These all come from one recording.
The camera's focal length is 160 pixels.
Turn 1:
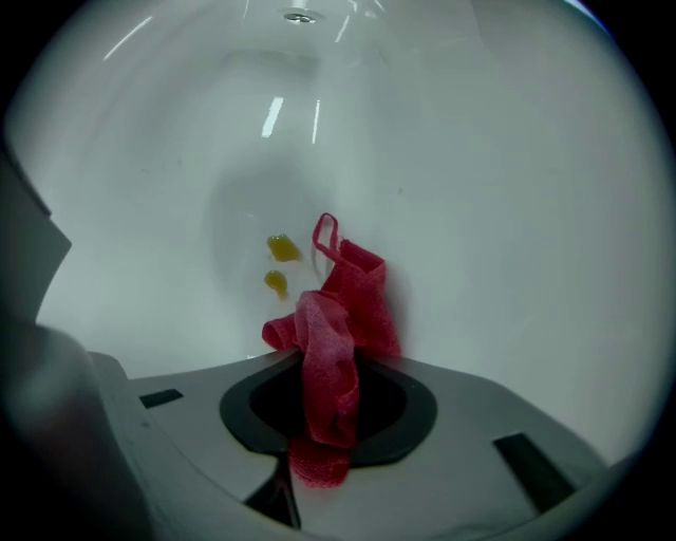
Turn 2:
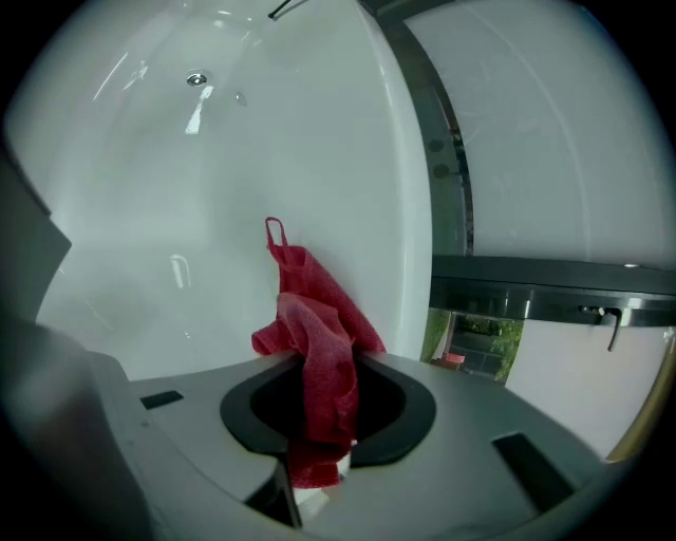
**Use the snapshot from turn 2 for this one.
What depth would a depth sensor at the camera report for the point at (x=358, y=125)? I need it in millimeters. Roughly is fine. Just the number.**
95

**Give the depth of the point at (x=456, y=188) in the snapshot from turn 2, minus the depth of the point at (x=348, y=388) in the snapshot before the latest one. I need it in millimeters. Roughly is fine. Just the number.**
370

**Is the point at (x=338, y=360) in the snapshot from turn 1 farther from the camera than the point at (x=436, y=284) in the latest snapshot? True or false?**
false

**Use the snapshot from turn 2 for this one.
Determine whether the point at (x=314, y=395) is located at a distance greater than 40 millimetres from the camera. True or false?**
true

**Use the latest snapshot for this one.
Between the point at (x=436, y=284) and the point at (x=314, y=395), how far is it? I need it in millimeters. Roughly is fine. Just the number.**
556

